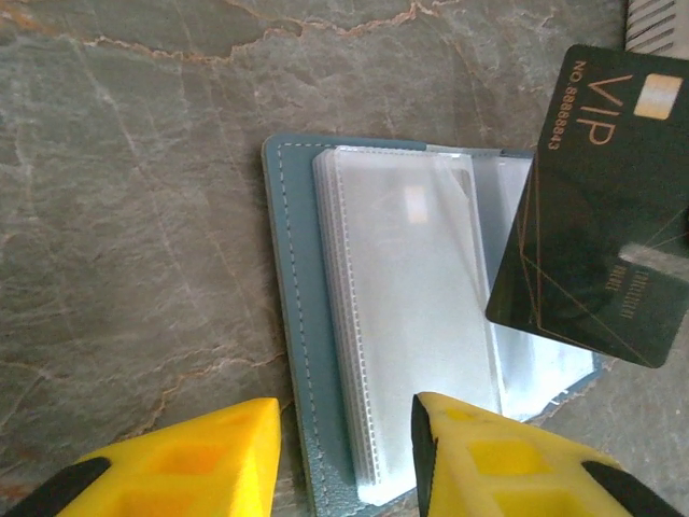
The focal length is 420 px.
lateral correction for the open card holder seen at (287, 323): Left
end effector advance needed to reach the open card holder seen at (287, 323): 0.019 meters
